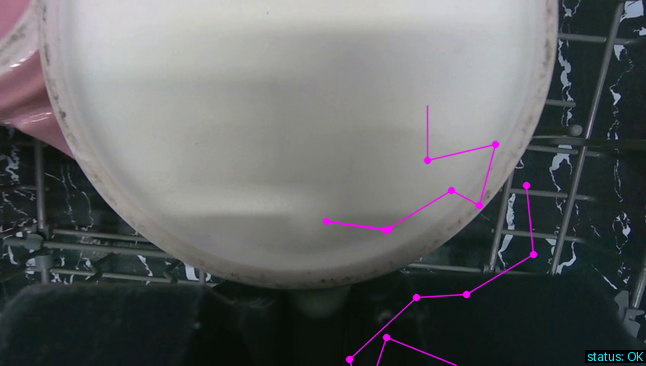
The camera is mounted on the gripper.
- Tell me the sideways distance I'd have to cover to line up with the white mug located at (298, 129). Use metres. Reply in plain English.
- Roughly 0.004 meters to the left.
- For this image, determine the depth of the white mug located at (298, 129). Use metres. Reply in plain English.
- About 0.070 meters.
